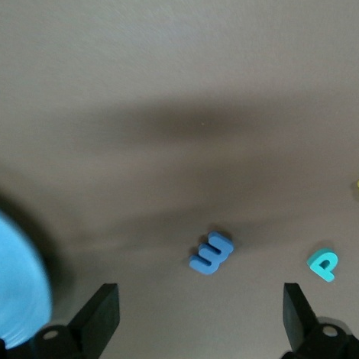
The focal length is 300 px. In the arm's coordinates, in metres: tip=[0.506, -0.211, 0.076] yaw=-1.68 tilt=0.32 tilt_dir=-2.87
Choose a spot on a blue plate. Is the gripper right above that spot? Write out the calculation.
Blue plate: pixel (3, 275)
Where the gripper would land: (194, 217)
Offset right in the image ≈ -0.150 m
Offset up in the image ≈ -0.033 m
Image right, in the arm's axes = (cos(yaw), sin(yaw)) = (cos(-1.68), sin(-1.68)) = (-0.109, -0.994)
Image up, in the arm's axes = (-sin(yaw), cos(yaw)) = (0.994, -0.109)
Move = offset right × image right + offset up × image up = -0.150 × (-0.109, -0.994) + (-0.033) × (0.994, -0.109) = (-0.016, 0.153) m
New position = tip + move = (0.506, -0.211) + (-0.016, 0.153) = (0.490, -0.058) m
Distance to move = √((-0.016)² + 0.153²) = 0.154 m
Lined up (within 0.02 m)? 0.154 ≥ 0.02, so no
